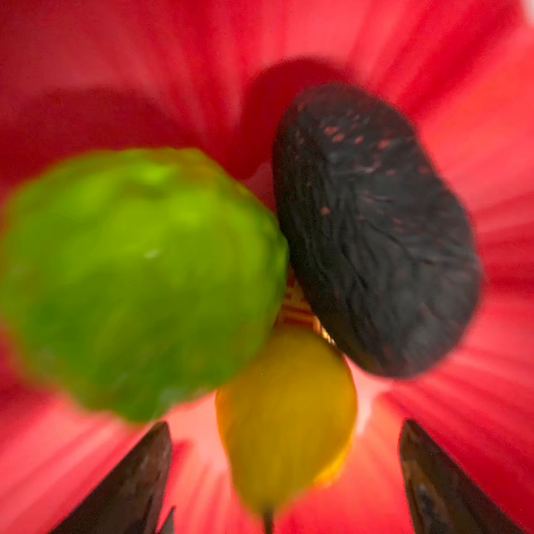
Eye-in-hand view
Prompt: If something moved straight from the lens to each object at the same pace, which trip, to the small yellow fruit at (288,406) or the lime-green scaly ball, would be slower?
(A) the lime-green scaly ball
(B) the small yellow fruit
Response: (B)

Prompt: If this photo were rotated 180 degrees, which would then sit nearer the bottom edge, the lime-green scaly ball or the small yellow fruit at (288,406)?
(A) the lime-green scaly ball
(B) the small yellow fruit
Response: (A)

Prompt: Which piece, right or left, would the black bumpy fruit at (374,220) land in if the picture were sliced top to bottom at a point between the black bumpy fruit at (374,220) and the lime-green scaly ball?
(A) right
(B) left
Response: (A)

Prompt: A curtain drawn sideways across the camera's view hides the black bumpy fruit at (374,220) sooner than the lime-green scaly ball. Was it drawn from the right or left?
(A) left
(B) right
Response: (B)

